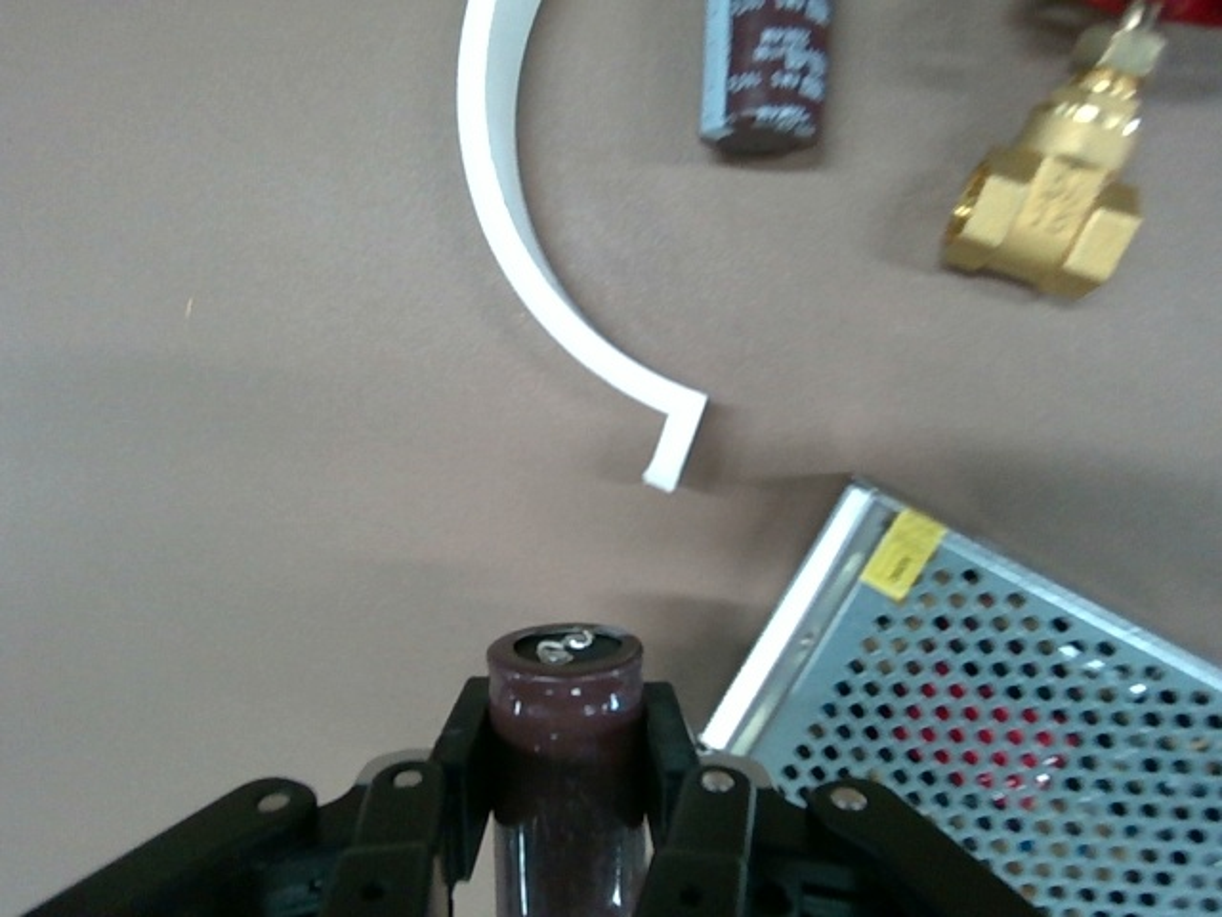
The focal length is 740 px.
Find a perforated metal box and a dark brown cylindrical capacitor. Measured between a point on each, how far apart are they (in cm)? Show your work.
Perforated metal box: pixel (1051, 730), depth ≈ 16.3 cm
Dark brown cylindrical capacitor: pixel (766, 46), depth ≈ 16.3 cm
Gap in the image plane ≈ 16.4 cm
Depth gap = 16.3 - 16.3 = 0.0 cm
Straight-line distance = √(gap in the image plane² + depth gap²) = √(16.4² + 0.0²) = 16.4 cm
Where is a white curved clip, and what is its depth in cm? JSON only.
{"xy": [493, 167], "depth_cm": 18.2}
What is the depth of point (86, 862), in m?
0.260
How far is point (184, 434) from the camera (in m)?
0.232
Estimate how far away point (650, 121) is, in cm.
19.6
